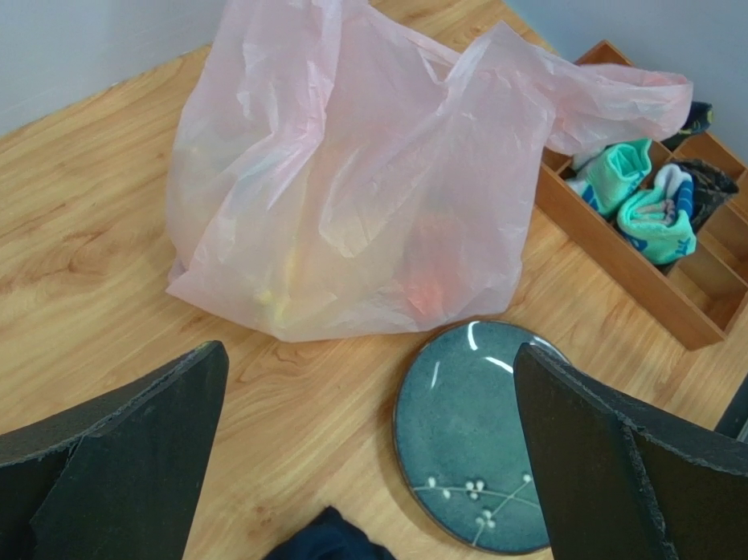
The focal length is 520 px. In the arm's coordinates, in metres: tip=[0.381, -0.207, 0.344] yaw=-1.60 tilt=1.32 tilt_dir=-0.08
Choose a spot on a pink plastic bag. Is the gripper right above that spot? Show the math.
Pink plastic bag: at (362, 137)
Where the gripper would land: (286, 476)
Error right in the picture ≈ 0.022 m
Error up in the picture ≈ 0.206 m
Picture right, in the arm's axes = (cos(yaw), sin(yaw)) = (cos(-1.60), sin(-1.60)) = (-0.029, -1.000)
Picture up, in the arm's axes = (-sin(yaw), cos(yaw)) = (1.000, -0.029)
Move = error right × picture right + error up × picture up = 0.022 × (-0.029, -1.000) + 0.206 × (1.000, -0.029) = (0.205, -0.028) m
Goal = tip + move = (0.381, -0.207) + (0.205, -0.028) = (0.586, -0.235) m
Length of the move = √(0.205² + (-0.028)²) = 0.207 m
Lined up (within 0.02 m)? 0.207 ≥ 0.02, so no
